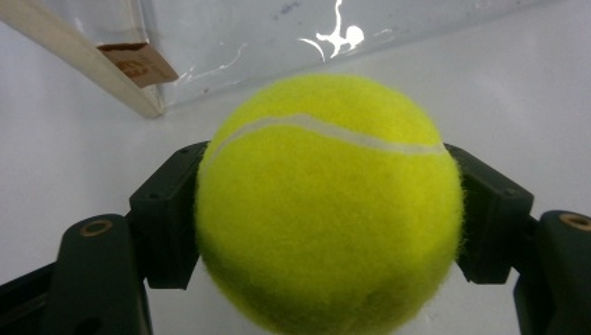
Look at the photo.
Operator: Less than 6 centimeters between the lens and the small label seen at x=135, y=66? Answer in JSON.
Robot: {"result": false}
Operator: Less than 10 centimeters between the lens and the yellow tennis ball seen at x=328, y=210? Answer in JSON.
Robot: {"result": true}
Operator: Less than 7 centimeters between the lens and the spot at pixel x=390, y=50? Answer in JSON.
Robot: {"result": false}
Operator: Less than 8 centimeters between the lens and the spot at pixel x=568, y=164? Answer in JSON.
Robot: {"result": false}
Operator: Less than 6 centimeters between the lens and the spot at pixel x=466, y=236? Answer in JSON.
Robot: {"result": false}
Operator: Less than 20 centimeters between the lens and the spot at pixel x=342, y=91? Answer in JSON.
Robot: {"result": true}
